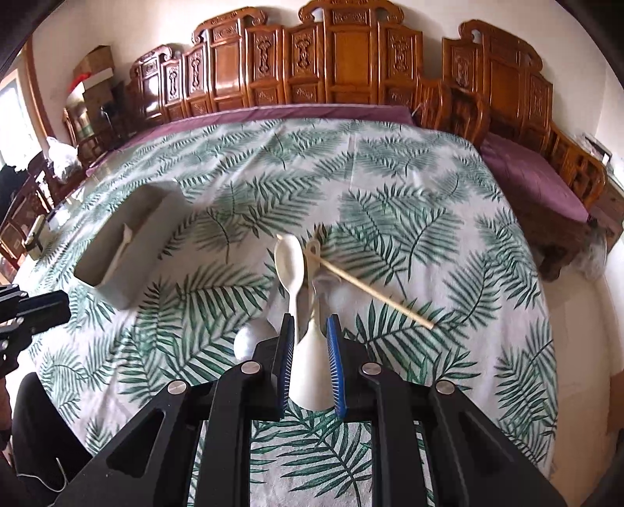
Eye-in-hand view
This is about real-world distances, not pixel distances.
### How far is it from the point at (339,75) over to the point at (409,222)?
It comes to 1068 mm.

### When you look at this photo, can you tell me which of the two, the point at (215,241) or the point at (370,388), is positioned farther away from the camera that took it?
Farther: the point at (215,241)

### Give me the direct distance from the point at (215,241) to the point at (310,70).
Looks like 1142 mm.

### Looking at this photo, what's the depth of the point at (339,75)?
That's 915 mm.

